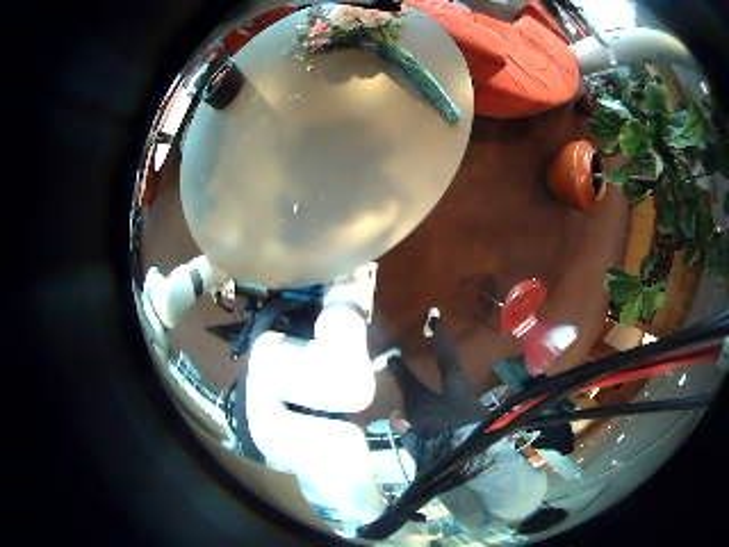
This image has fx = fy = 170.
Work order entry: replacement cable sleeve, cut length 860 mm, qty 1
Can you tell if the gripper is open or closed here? No gripper is clearly visible.
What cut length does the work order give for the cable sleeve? The work order gives a cut length of 860 mm.
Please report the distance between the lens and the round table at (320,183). 289 millimetres
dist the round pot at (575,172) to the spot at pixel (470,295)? 1370 millimetres
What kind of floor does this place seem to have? The floor is a reddish-brown colour.
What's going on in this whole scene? A fisheye view looks down into a room with a large, pale round table that has flowers near its far edge. Bright orange-red seating, leafy green plants and an orange pot are on the right side. A bright white shape is near the bottom, and black and red cables cross the lower right.
